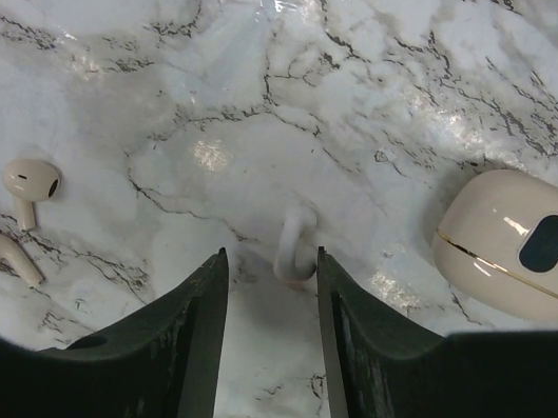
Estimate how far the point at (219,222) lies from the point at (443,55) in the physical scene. 3.9 inches
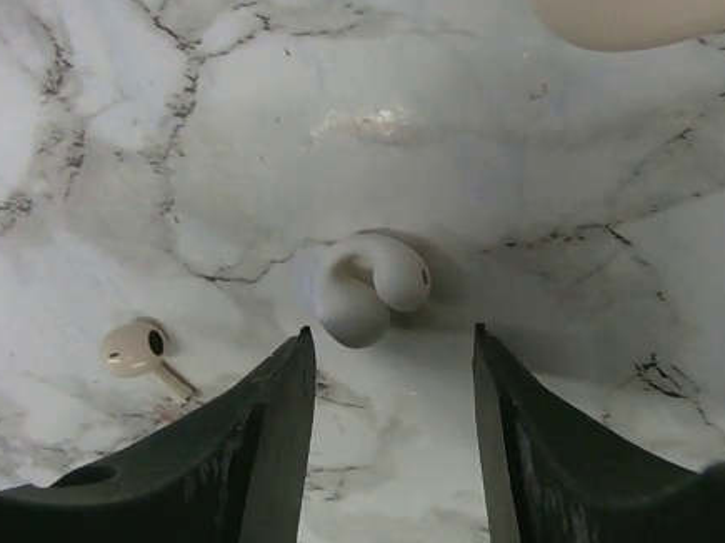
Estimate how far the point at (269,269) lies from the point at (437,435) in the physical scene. 2.4 inches
